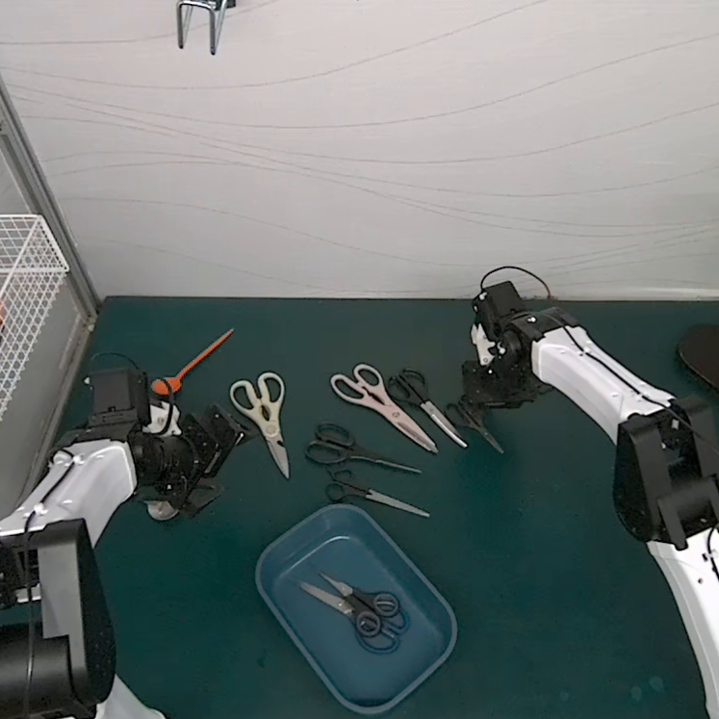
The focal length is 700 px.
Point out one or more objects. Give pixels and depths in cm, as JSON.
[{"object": "blue handled scissors", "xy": [391, 633], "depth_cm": 86.1}, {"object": "black handled large scissors", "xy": [366, 610], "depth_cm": 87.3}, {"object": "blue plastic storage box", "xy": [343, 543], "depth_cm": 94.2}, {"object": "cream handled kitchen scissors", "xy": [263, 398], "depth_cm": 109.4}, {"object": "black scissors", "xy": [332, 446], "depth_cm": 104.6}, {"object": "black scissors", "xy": [344, 485], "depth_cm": 100.4}]
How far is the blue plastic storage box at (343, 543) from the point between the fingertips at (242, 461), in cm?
17.3
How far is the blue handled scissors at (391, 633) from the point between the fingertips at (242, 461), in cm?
29.0
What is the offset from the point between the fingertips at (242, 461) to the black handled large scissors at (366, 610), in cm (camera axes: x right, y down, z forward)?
16.6, 17.8, -5.5
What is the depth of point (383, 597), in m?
0.890
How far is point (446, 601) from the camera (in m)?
0.834
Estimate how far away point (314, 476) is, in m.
1.017
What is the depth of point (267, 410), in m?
1.086
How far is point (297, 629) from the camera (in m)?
0.869
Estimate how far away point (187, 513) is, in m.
0.871
